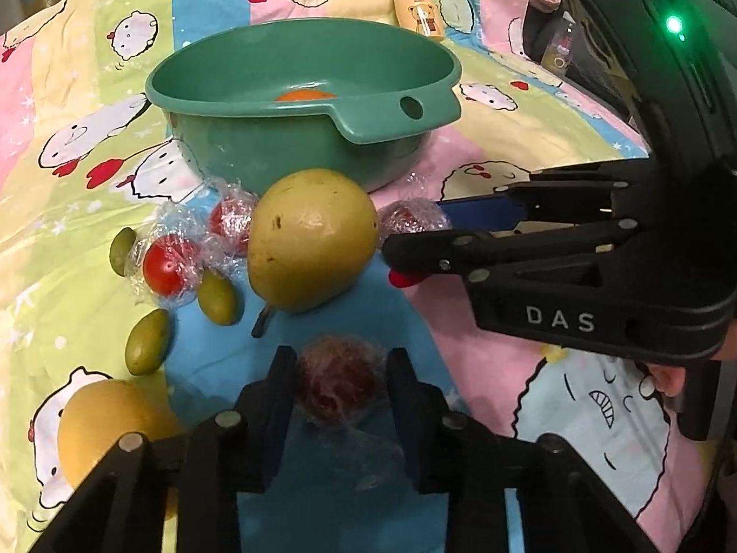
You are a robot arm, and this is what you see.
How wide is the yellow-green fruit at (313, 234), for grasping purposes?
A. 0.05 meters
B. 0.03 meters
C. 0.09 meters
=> A
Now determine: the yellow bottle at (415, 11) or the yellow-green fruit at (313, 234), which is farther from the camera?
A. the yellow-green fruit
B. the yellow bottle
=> B
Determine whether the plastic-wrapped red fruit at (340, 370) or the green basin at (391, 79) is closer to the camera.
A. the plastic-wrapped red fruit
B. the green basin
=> A
